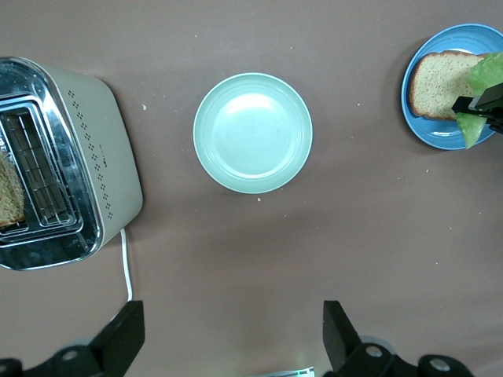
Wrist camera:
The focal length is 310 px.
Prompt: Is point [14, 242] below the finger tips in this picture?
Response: no

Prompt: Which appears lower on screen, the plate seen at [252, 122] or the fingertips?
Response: the fingertips

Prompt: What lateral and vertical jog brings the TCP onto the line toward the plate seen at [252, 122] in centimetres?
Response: 0.7 cm right, 14.9 cm up

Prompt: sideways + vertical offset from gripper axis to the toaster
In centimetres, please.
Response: 20.6 cm left, 10.0 cm up

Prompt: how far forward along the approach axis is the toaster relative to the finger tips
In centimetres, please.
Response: 19.1 cm

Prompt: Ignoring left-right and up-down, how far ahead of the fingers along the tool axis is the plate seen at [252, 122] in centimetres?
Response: 36.8 cm

